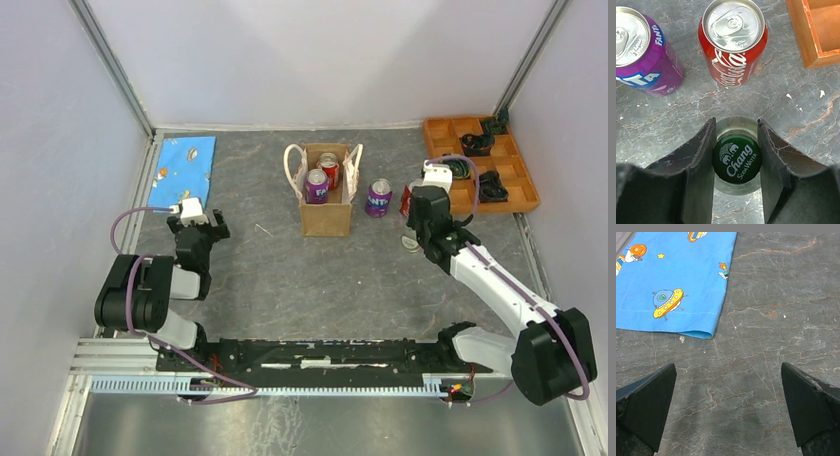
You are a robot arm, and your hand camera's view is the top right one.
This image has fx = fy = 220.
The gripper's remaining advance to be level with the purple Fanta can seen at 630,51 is 6 cm.
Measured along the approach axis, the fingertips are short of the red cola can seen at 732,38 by 8 cm.
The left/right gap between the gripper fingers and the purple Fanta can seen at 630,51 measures 9 cm to the left.
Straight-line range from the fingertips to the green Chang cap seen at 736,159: 4 cm.
